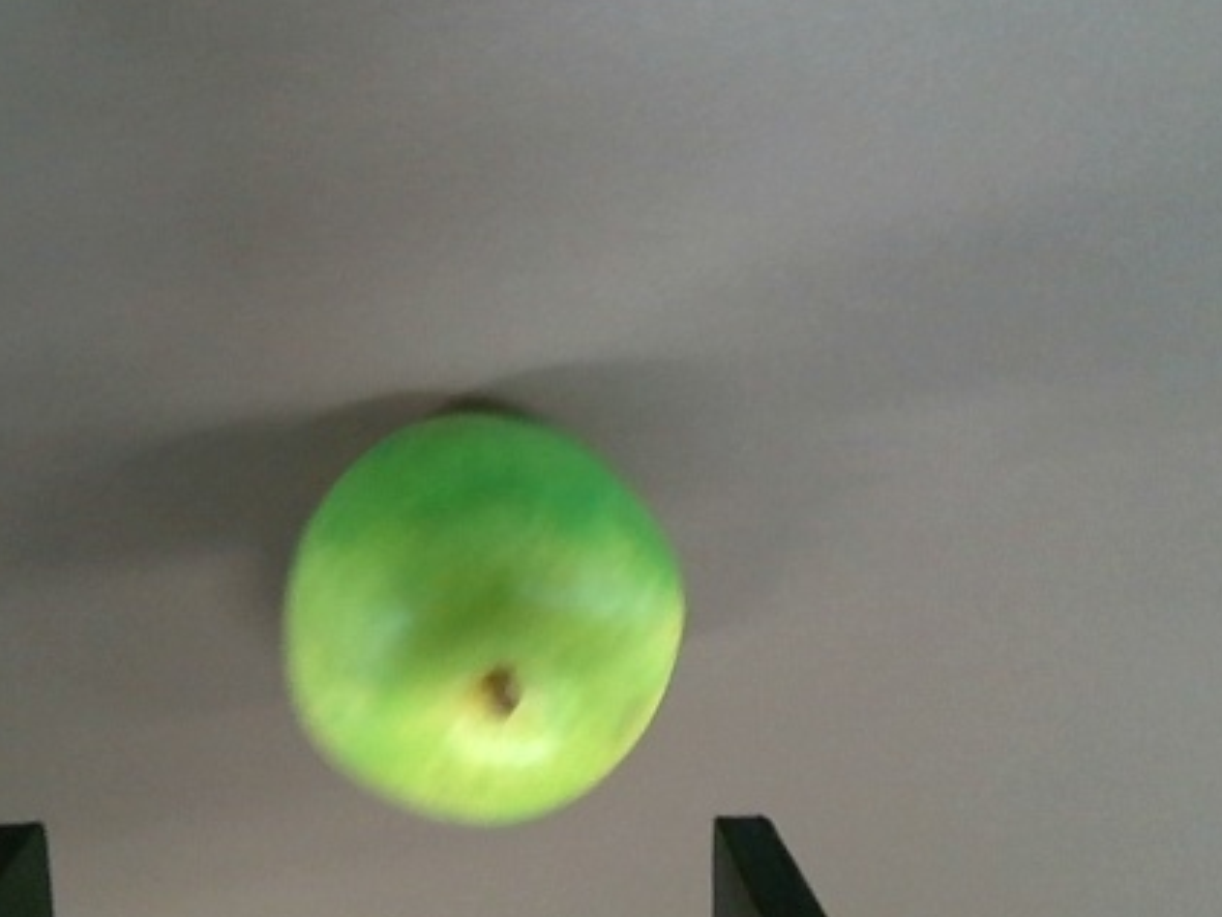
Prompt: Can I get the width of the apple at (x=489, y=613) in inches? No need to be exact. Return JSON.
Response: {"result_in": 3}

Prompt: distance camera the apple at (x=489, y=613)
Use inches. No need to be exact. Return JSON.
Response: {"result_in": 8}

